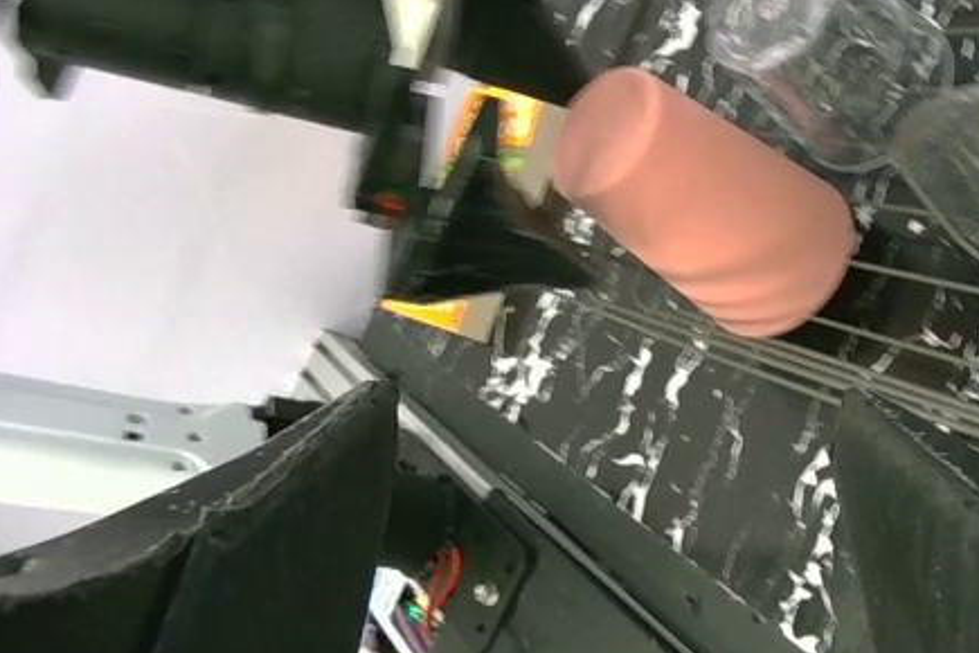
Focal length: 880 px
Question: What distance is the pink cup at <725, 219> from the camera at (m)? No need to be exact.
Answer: Estimated at 0.37 meters.

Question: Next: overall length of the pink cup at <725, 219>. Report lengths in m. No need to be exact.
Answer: That's around 0.14 meters.

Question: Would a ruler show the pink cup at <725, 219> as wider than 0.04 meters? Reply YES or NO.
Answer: YES

